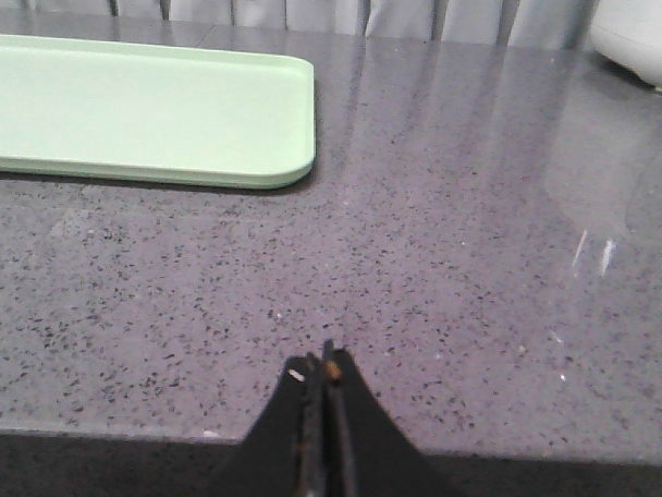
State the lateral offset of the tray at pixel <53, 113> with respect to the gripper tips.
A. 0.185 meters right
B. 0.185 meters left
B
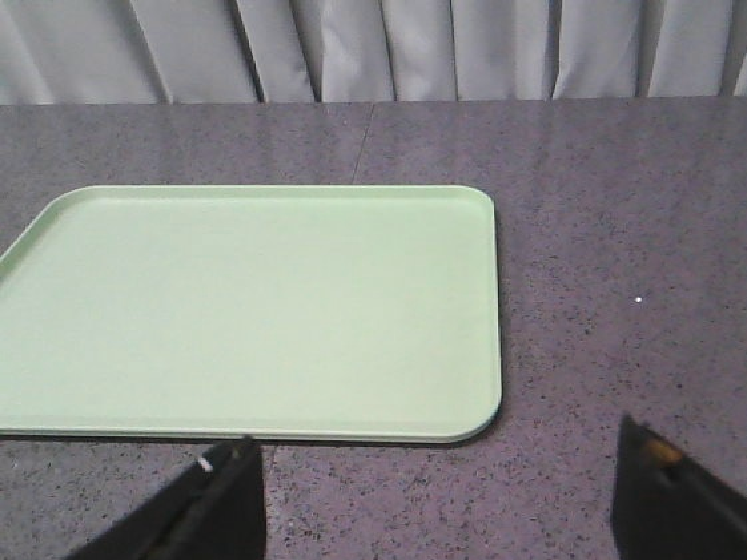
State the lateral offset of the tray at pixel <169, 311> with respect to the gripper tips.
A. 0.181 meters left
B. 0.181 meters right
A
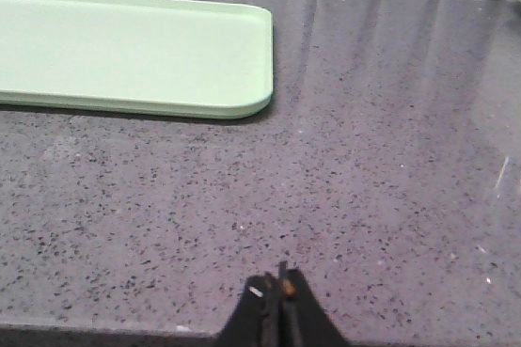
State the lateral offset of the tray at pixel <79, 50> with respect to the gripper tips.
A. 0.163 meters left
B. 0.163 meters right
A
